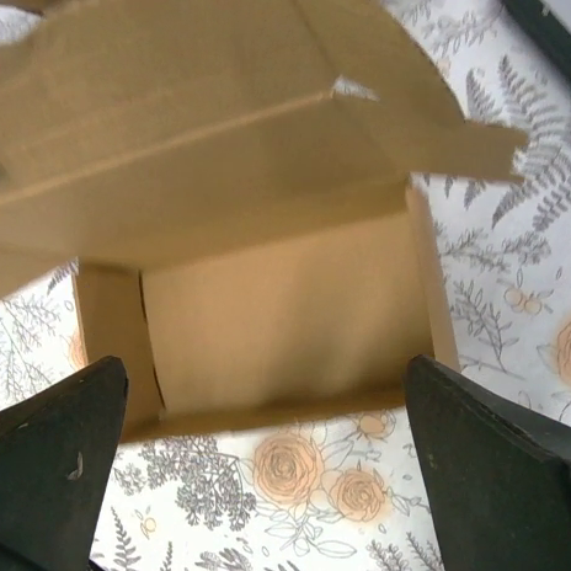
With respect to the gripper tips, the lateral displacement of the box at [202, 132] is 2 cm left.
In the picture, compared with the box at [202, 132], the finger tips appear lower.
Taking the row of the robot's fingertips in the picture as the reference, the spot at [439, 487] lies below it.
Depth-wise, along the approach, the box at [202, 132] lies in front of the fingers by 6 cm.
